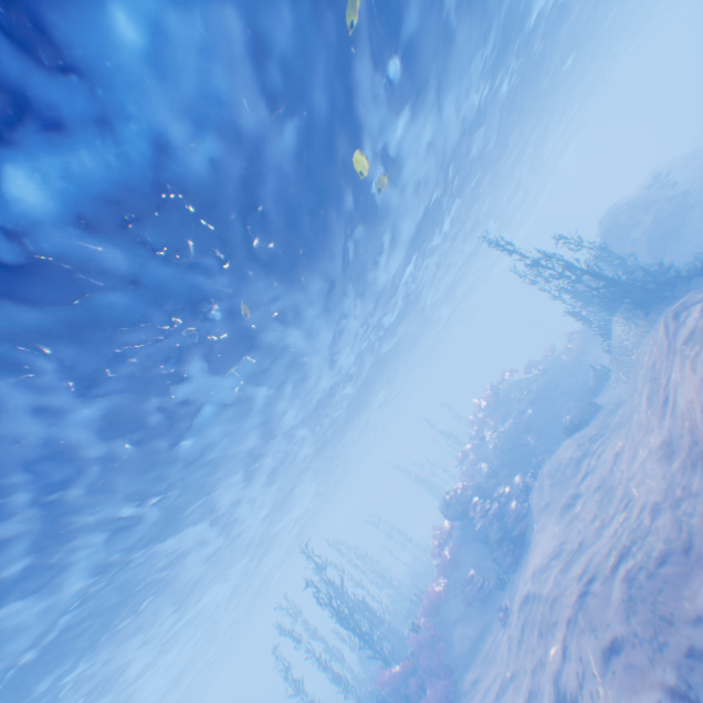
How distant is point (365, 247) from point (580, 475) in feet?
40.3

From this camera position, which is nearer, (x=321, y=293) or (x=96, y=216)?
(x=96, y=216)

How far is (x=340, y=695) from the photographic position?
105ft

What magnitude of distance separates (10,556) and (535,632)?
13815 mm

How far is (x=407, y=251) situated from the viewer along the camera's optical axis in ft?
68.4

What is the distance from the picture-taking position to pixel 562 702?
700 cm

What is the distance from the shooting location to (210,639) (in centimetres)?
3572

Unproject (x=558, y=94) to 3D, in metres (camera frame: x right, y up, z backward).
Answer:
(17.30, 21.47, -29.55)

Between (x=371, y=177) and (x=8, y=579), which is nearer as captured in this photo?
(x=8, y=579)

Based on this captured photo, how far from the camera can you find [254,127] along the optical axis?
8.29 meters

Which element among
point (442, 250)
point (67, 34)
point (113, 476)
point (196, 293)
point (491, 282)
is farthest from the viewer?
point (491, 282)

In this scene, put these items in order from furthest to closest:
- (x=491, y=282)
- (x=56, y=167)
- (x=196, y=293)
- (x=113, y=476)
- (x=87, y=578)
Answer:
(x=491, y=282) → (x=87, y=578) → (x=113, y=476) → (x=196, y=293) → (x=56, y=167)

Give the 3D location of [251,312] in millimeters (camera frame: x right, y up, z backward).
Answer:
(-3399, 1333, -11998)

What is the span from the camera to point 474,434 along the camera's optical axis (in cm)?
2580

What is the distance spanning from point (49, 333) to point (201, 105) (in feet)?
18.0

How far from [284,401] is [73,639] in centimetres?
1254

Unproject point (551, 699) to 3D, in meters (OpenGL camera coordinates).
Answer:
(4.19, -7.30, -7.44)

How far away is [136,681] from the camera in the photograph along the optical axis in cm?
2375

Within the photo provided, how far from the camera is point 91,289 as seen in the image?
727 centimetres

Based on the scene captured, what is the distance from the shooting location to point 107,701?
21355mm

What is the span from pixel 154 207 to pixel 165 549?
628 inches

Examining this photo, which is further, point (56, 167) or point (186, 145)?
point (186, 145)

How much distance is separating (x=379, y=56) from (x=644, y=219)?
63.7 feet
